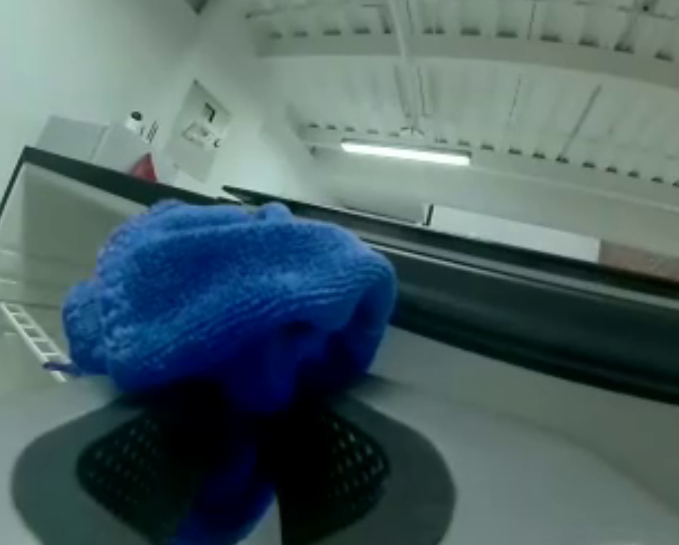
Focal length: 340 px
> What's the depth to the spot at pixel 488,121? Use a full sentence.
The distance between the lens and the spot at pixel 488,121 is 108.8 in.
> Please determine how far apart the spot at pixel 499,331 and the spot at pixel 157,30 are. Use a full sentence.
As the crow flies, the spot at pixel 499,331 to the spot at pixel 157,30 is 96.0 in.
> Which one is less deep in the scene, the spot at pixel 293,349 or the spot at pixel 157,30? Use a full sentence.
Of the spot at pixel 293,349 and the spot at pixel 157,30, the one in front from the camera's view is the spot at pixel 293,349.
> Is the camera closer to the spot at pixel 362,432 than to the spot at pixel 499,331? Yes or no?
yes
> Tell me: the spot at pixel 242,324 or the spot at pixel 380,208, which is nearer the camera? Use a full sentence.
Comparing how far the spot at pixel 242,324 and the spot at pixel 380,208 are from the camera, the nearer is the spot at pixel 242,324.
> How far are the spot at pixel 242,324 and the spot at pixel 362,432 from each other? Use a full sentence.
Taking depth into account, the spot at pixel 242,324 and the spot at pixel 362,432 are 1.4 in apart.
